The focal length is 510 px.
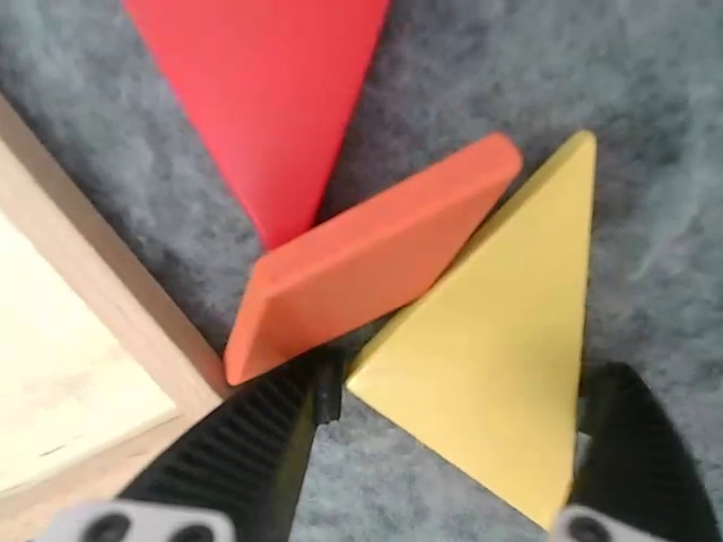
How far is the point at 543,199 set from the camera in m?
0.090

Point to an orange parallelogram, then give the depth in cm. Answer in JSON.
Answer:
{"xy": [362, 264], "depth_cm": 8.2}

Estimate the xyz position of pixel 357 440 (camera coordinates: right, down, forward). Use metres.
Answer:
(0.000, 0.044, 0.128)

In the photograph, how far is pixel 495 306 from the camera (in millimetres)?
101

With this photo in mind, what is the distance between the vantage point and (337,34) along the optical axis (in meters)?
0.082

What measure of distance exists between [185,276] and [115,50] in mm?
45

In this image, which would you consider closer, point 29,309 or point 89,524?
point 89,524

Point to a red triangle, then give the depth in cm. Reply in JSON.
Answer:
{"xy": [264, 90], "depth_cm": 8.6}

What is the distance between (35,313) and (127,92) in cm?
5.4

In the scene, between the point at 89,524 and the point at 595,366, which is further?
the point at 595,366

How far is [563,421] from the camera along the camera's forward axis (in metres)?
0.113

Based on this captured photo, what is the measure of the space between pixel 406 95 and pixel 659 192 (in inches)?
2.02

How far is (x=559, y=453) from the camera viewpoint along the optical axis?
0.380 ft

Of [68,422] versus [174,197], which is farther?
[68,422]

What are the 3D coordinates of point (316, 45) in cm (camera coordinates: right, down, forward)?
(-0.6, -3.5, 8.3)

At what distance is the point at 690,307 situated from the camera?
107 millimetres

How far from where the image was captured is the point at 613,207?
0.099m

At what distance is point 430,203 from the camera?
0.250 feet

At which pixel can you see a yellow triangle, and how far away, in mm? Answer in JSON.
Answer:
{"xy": [510, 338], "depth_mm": 104}

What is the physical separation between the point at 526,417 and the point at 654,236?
46mm
